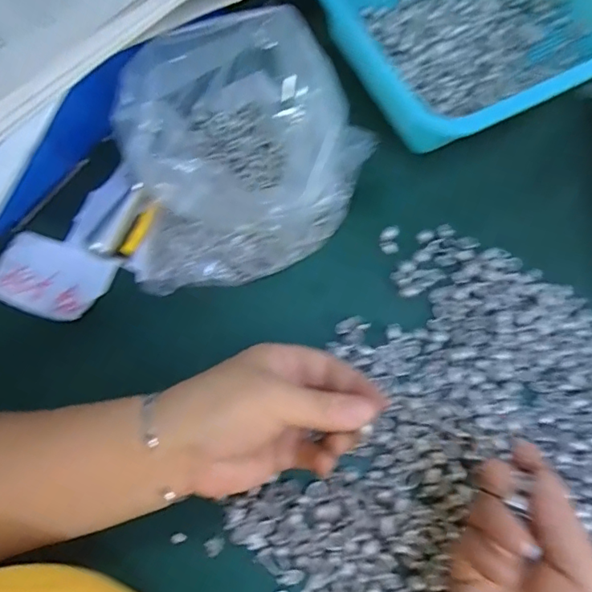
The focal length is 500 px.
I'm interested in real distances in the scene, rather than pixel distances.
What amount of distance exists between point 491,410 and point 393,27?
31.8cm

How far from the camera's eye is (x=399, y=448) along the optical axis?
13.11 inches

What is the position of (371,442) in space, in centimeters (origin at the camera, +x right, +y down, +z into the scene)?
(5.0, 9.7, 33.1)

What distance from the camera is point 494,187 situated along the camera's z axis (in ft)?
1.29

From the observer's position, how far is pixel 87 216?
14.72 inches

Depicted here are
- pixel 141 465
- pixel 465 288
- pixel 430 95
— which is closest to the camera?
pixel 141 465

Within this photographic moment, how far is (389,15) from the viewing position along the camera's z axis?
1.411 feet

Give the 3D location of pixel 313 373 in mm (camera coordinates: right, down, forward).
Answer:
(10, 44, 284)

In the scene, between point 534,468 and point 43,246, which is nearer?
point 534,468

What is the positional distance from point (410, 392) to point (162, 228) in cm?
21.0

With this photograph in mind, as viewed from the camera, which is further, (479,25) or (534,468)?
(479,25)

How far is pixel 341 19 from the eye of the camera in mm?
364

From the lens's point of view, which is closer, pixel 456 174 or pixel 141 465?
pixel 141 465

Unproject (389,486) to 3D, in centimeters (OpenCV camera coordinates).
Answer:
(6.0, 12.3, 32.2)

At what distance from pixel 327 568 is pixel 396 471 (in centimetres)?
7.4

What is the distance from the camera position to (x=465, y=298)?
0.37 metres

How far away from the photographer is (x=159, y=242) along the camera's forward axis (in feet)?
1.19

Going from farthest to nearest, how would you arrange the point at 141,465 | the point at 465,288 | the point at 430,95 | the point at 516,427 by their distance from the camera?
the point at 430,95
the point at 465,288
the point at 516,427
the point at 141,465

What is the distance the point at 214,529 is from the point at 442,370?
7.23 inches

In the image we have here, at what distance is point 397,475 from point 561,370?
0.456ft

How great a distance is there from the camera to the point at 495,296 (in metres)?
0.37

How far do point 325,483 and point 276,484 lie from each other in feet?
0.10

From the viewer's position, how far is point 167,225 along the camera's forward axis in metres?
0.36
